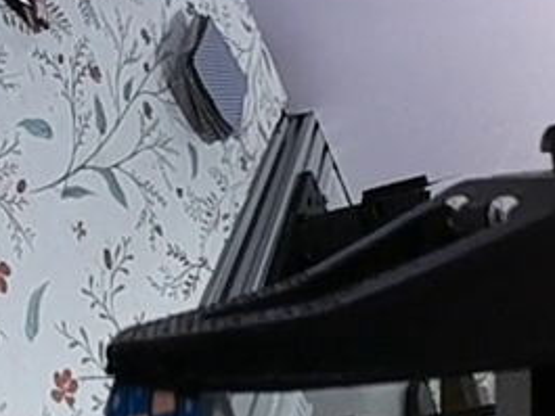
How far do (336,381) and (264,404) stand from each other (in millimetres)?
417

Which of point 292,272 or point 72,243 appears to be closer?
point 72,243

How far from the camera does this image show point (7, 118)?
308mm

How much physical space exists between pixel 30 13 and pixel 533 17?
545 mm

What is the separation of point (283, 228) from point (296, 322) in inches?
19.98

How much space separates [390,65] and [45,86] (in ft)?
1.58

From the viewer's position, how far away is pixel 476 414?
38.34 inches

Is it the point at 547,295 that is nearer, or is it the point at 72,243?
the point at 547,295

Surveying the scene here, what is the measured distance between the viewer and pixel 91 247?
0.35 metres

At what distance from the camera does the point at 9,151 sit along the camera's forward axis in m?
0.30

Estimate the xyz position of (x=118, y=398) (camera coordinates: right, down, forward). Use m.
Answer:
(-0.022, 0.027, 0.098)

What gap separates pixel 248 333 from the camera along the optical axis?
0.308ft

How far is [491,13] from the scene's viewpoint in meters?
0.70

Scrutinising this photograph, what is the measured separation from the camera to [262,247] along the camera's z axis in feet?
1.83

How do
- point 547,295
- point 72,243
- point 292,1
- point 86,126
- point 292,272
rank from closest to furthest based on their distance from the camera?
point 547,295
point 72,243
point 86,126
point 292,272
point 292,1

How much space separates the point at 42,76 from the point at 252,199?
0.25 metres

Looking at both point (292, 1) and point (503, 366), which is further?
point (292, 1)

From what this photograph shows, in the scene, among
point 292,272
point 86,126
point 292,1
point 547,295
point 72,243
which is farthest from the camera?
point 292,1

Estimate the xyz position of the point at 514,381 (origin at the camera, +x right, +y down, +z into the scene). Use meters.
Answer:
(0.047, 0.035, 0.135)

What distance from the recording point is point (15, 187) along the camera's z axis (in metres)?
0.30

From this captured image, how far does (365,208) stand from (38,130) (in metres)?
0.32

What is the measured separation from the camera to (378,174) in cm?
82.4

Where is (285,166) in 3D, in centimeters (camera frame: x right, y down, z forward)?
(0.8, -3.9, 66.1)
